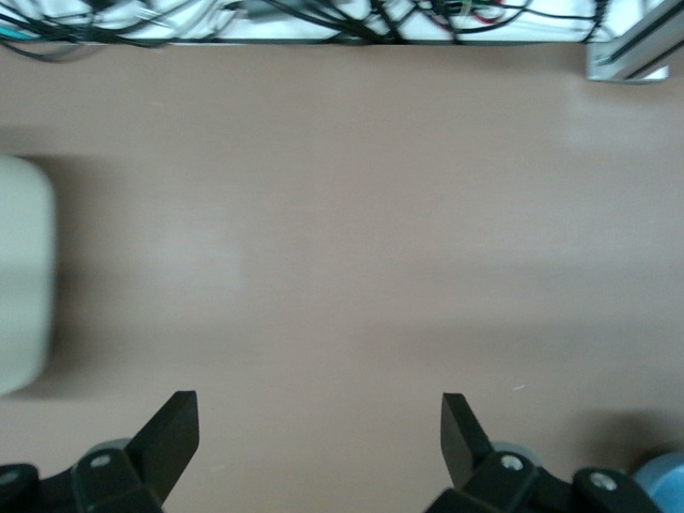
For the log: distance between pixel (238, 472) and pixel (518, 456), in millimetres? Digits only. 424
please estimate depth for pixel (220, 444)
Measure in millimetres. Digits only. 454
Between pixel (78, 198) and pixel (351, 135), how far is it, in millimetres? Digits only. 309
I'd like the distance from the camera to pixel (351, 135). Measure in millimetres. Digits only. 449
Next, the distance between pixel (220, 444) and pixel (50, 153). Measure in millimetres. Digits only. 373
Is pixel (518, 456) nearer the camera than pixel (78, 198) is? Return a boolean. true
From the camera's point of view, is pixel (107, 290) more than 300 millimetres away? Return a boolean. true
